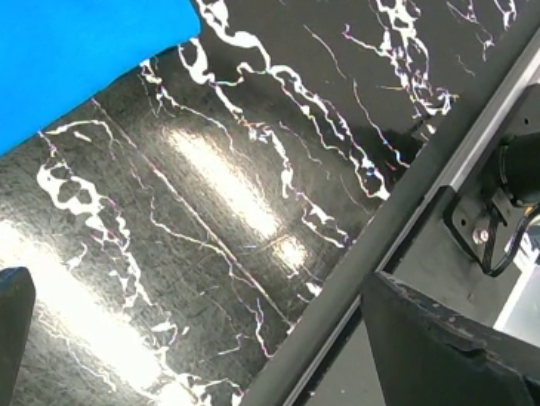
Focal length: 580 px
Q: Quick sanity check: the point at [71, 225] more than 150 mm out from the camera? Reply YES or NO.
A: YES.
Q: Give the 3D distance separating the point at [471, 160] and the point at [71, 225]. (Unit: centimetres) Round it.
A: 37 cm.
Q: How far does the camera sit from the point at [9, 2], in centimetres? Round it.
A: 30 cm.
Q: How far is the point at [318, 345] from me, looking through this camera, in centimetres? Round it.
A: 44 cm.
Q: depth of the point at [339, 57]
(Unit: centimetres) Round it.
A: 47 cm.
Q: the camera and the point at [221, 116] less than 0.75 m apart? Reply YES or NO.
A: YES.
